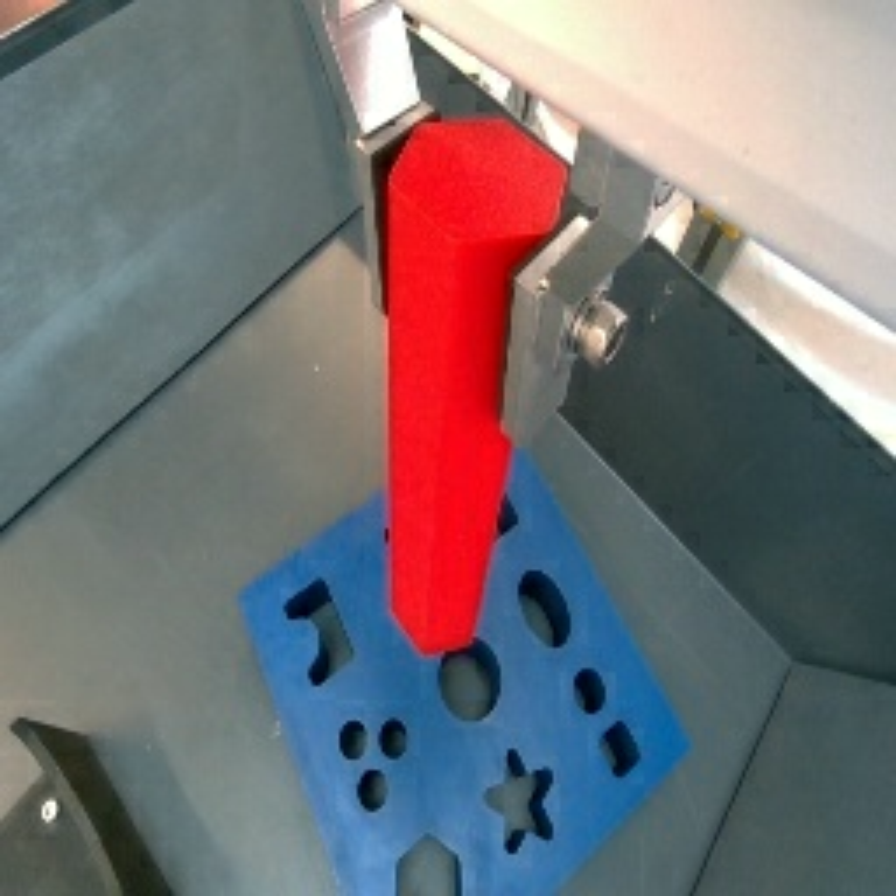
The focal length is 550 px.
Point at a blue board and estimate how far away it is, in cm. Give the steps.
Pixel: (516, 754)
Opposite edges: (295, 756), (627, 635)
Size in the image = √((627 − 295)² + (756 − 635)²) = 353 px
Actual size ≈ 23.5 cm
Distance from the camera = focal length × actual size / size in the image = 550 × 23.5 / 353 = 36.6 cm
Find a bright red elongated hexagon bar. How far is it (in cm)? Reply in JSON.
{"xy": [467, 201], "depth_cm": 12.0}
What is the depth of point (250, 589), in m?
0.386
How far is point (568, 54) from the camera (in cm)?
7.8
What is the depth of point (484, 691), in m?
0.411
